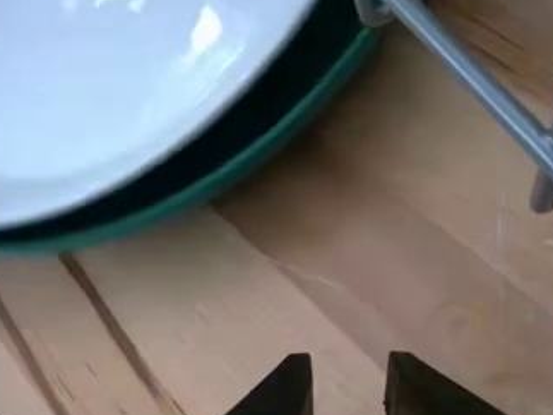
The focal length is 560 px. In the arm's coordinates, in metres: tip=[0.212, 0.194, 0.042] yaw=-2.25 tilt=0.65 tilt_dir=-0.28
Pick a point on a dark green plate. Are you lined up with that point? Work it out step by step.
Dark green plate: at (238, 144)
Spot straight below the gripper: (394, 385)
Gap right in the image ≈ -0.040 m
Gap up in the image ≈ 0.069 m
Image right, in the arm's axes = (cos(yaw), sin(yaw)) = (cos(-2.25), sin(-2.25)) = (-0.628, -0.778)
Image up, in the arm's axes = (-sin(yaw), cos(yaw)) = (0.778, -0.628)
Move = gap right * image right + gap up * image up = -0.040 * (-0.628, -0.778) + 0.069 * (0.778, -0.628) = (0.079, -0.012) m
Target = tip + move = (0.212, 0.194) + (0.079, -0.012) = (0.291, 0.182) m
Distance to move = sqrt(0.079^2 + (-0.012)^2) = 0.080 m
Lined up (within 0.02 m)? 0.080 >= 0.02, so no
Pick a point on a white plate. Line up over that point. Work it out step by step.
White plate: at (14, 84)
Spot straight below the gripper: (394, 385)
Gap right in the image ≈ -0.152 m
Gap up in the image ≈ 0.123 m
Image right, in the arm's axes = (cos(yaw), sin(yaw)) = (cos(-2.25), sin(-2.25)) = (-0.628, -0.778)
Image up, in the arm's axes = (-sin(yaw), cos(yaw)) = (0.778, -0.628)
Move = gap right * image right + gap up * image up = -0.152 * (-0.628, -0.778) + 0.123 * (0.778, -0.628) = (0.191, 0.041) m
Target = tip + move = (0.212, 0.194) + (0.191, 0.041) = (0.403, 0.235) m
Distance to move = sqrt(0.191^2 + 0.041^2) = 0.195 m
Lined up before the move (within 0.02 m)? 0.195 >= 0.02, so no
